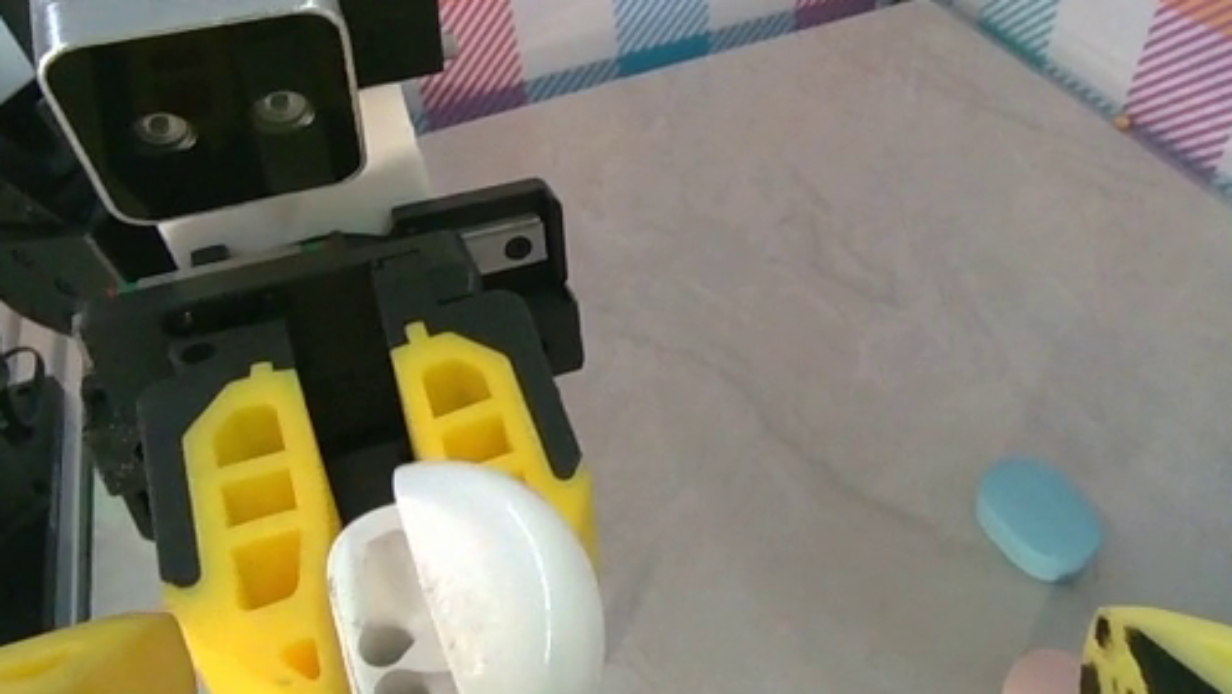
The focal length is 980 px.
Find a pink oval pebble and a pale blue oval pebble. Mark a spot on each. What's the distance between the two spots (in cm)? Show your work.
Pink oval pebble: pixel (1042, 682), depth ≈ 38.7 cm
Pale blue oval pebble: pixel (1037, 516), depth ≈ 44.2 cm
Difference in the image plane ≈ 5.8 cm
Depth difference = 44.2 - 38.7 = 5.5 cm
Total distance = sqrt(difference in the image plane^2 + depth difference^2) = sqrt(5.8^2 + 5.5^2) = 8.0 cm
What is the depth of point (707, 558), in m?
0.47
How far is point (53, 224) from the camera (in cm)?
26.4
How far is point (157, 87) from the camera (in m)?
0.14
